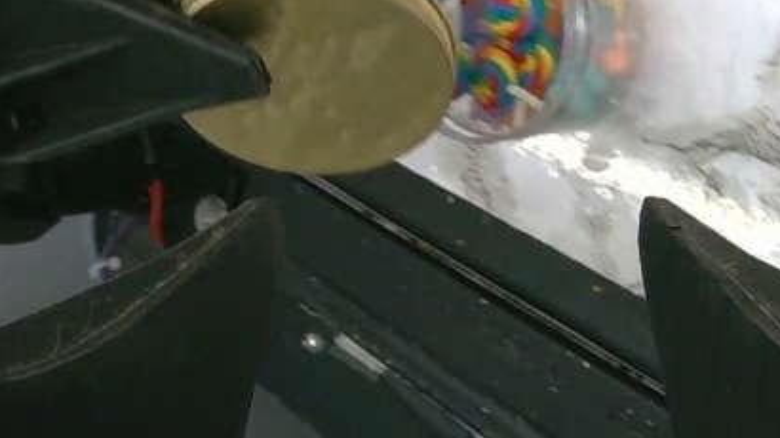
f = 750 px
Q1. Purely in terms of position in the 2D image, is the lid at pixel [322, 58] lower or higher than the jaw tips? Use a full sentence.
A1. The lid at pixel [322, 58] is higher in the 2D image.

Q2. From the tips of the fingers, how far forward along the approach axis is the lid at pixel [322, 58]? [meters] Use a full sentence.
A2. Along the tool axis, the lid at pixel [322, 58] sits beyond the tool tip by 0.065 m.

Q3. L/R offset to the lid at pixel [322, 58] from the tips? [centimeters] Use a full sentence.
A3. Taken left-right from the claw, the lid at pixel [322, 58] is located 3.9 cm to the left.

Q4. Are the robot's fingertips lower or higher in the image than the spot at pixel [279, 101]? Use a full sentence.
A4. In the image, the robot's fingertips appear lower than the spot at pixel [279, 101].

